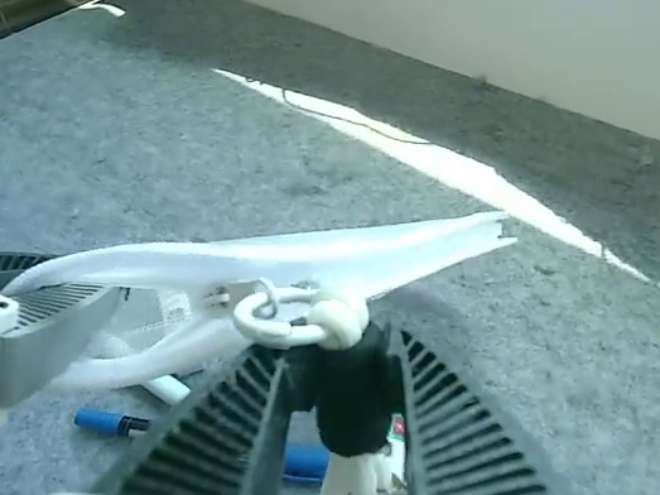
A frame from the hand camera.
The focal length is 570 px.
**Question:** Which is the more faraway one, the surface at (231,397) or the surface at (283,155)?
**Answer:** the surface at (283,155)

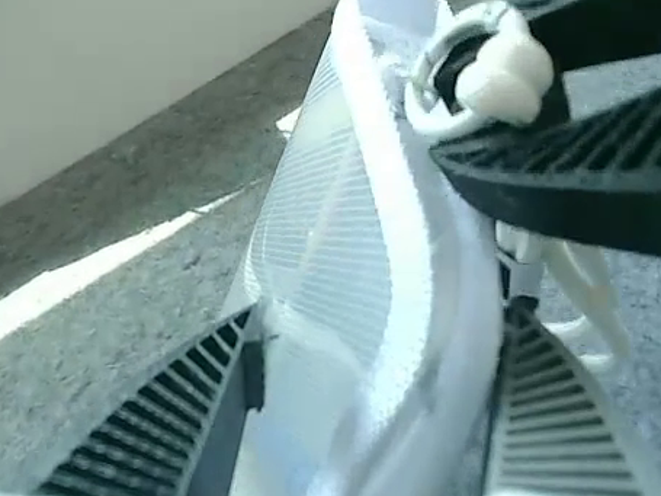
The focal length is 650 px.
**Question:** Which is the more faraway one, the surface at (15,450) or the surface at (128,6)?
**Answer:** the surface at (128,6)

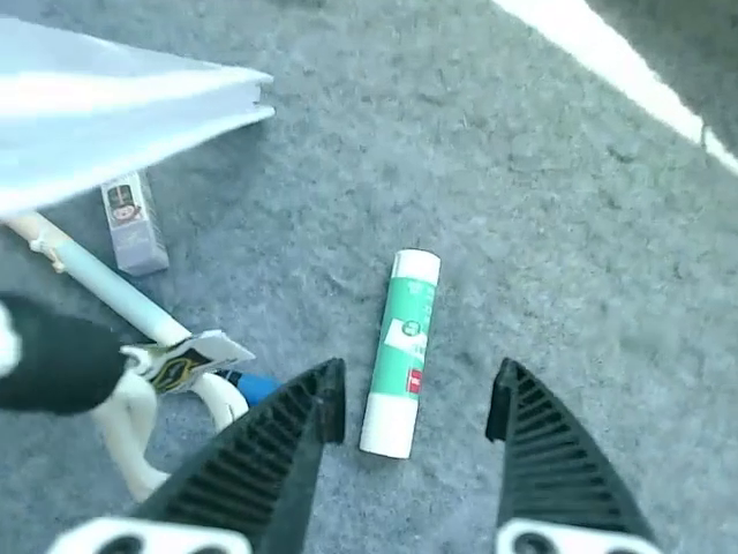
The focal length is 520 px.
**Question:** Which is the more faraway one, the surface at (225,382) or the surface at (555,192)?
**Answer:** the surface at (555,192)

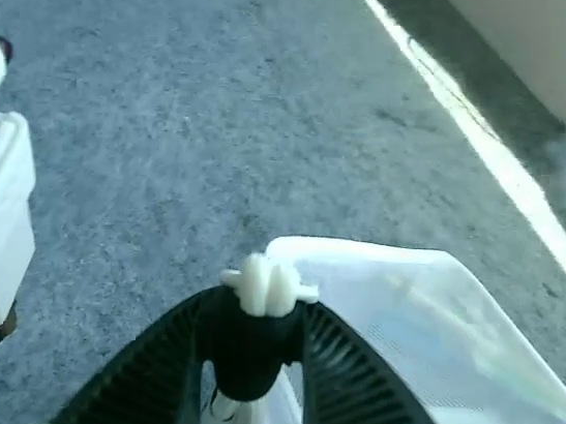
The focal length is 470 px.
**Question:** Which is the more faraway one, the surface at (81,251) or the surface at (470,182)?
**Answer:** the surface at (470,182)

